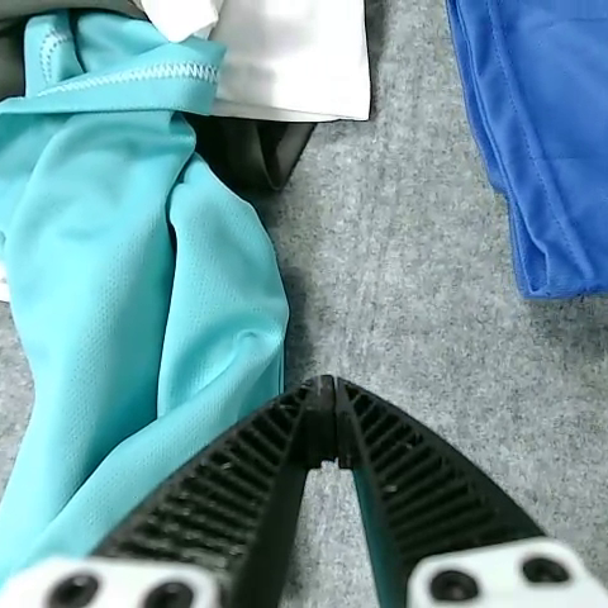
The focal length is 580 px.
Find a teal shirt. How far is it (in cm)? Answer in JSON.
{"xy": [150, 303], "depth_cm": 20.9}
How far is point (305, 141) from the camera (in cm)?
26.0
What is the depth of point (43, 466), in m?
0.20
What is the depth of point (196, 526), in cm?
8.6
